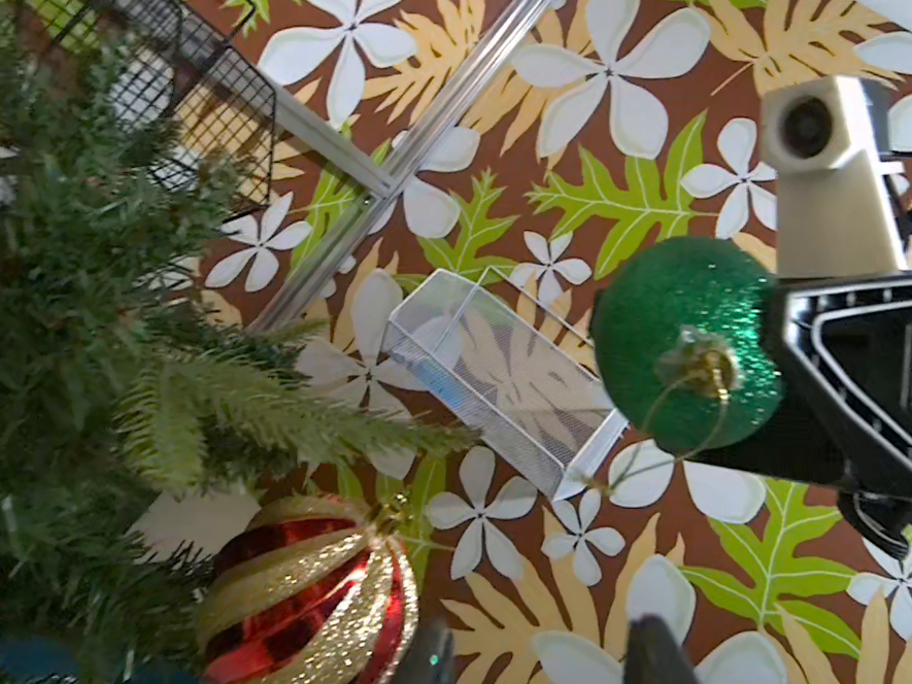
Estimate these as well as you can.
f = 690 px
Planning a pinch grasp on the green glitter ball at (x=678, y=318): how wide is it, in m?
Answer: Approximately 0.044m.
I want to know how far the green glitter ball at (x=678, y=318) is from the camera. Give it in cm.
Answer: It's roughly 17.8cm from the lens.
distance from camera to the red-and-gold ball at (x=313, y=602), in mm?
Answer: 225mm.
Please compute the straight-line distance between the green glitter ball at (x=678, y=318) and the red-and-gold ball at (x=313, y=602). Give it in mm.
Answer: approx 149mm
